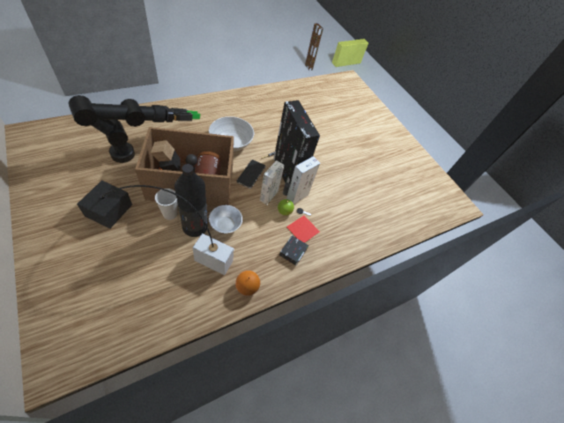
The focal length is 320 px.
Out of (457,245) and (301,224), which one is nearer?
(457,245)

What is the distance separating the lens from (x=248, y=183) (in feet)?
4.210

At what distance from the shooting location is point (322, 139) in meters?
1.504

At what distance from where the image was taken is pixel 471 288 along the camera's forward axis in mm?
2048

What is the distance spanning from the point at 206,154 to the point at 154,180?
201 millimetres

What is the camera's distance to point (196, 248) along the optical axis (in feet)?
3.276

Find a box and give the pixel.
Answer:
(294, 138)

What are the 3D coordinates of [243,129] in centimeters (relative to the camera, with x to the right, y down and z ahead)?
(-16.7, -35.6, 141.6)

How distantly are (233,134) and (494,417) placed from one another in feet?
6.261

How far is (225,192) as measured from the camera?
3.749 ft

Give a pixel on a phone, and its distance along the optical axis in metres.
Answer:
[250, 174], 1.312 metres

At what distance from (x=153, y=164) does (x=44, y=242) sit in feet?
1.419

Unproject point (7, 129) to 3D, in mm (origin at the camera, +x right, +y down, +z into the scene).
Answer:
(-1066, -320, 1260)

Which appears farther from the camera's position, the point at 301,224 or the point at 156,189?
the point at 301,224

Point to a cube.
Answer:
[162, 151]

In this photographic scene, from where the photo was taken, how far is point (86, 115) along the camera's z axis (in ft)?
3.393

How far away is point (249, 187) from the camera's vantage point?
1.274 m

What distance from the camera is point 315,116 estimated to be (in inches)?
62.49

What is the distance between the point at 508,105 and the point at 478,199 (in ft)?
2.572

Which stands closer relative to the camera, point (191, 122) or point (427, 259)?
point (427, 259)
